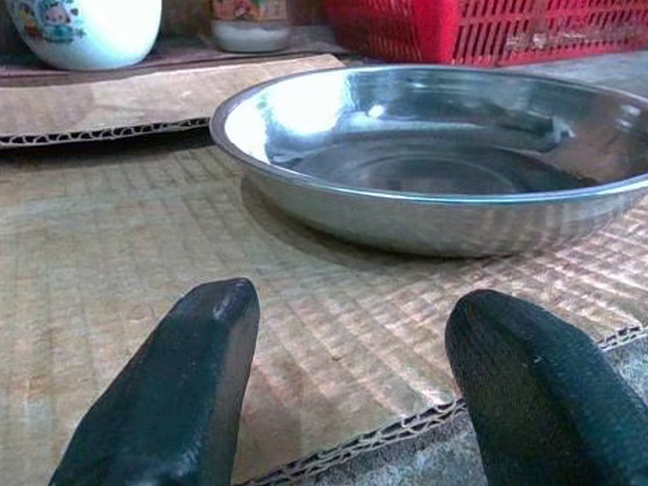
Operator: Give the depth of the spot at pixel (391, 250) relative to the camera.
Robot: around 6.8 in
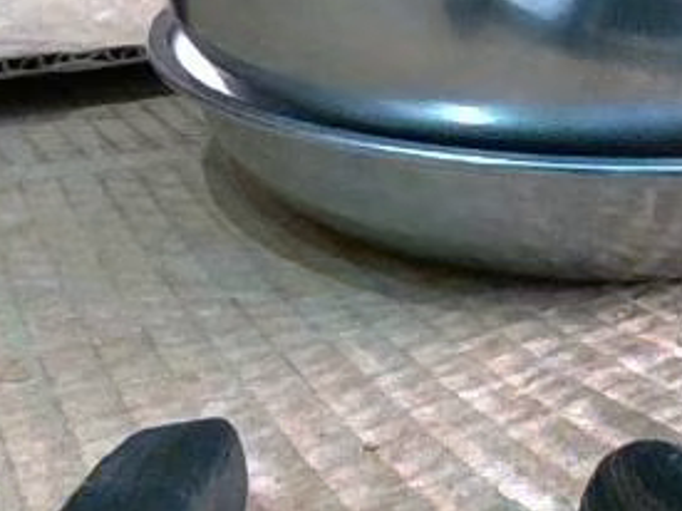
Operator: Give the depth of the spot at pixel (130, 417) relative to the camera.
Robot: around 5.2 in
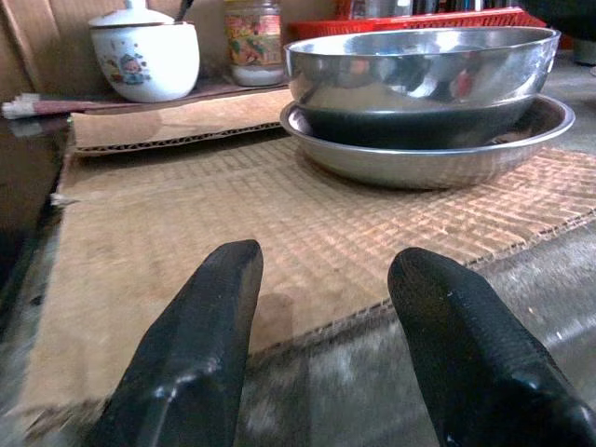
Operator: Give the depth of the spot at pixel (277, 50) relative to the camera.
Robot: around 20.4 in
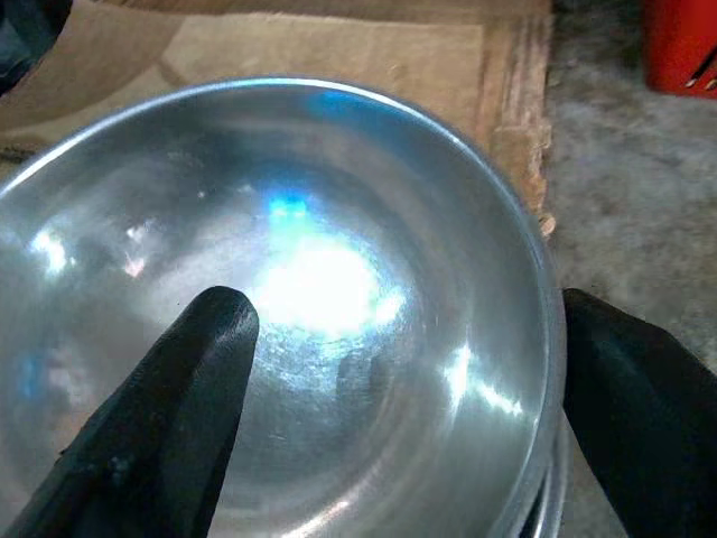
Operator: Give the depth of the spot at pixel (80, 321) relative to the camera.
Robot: around 5.5 in
